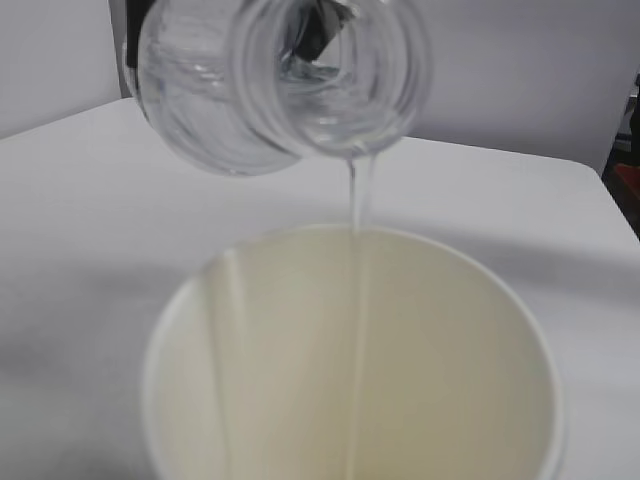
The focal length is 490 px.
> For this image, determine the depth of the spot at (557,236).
39.3 cm.
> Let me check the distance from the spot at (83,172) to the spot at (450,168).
35.2 cm.
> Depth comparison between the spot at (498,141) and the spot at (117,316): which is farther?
The spot at (498,141).
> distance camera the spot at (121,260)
32.7 cm.
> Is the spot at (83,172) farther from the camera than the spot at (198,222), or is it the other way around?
The spot at (83,172).
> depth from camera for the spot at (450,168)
50.7 cm.
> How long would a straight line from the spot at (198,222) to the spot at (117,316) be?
11.5 cm.
